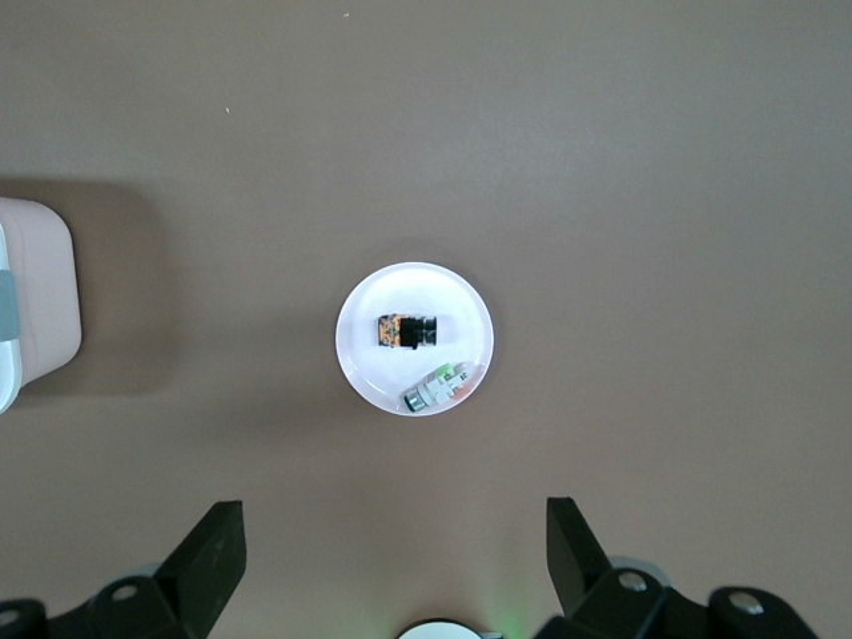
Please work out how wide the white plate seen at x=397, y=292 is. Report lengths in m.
0.185 m
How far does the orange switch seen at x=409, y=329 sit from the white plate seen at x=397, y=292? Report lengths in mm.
51 mm
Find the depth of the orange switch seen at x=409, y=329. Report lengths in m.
0.589 m
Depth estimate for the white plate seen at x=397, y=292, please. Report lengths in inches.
24.0 in
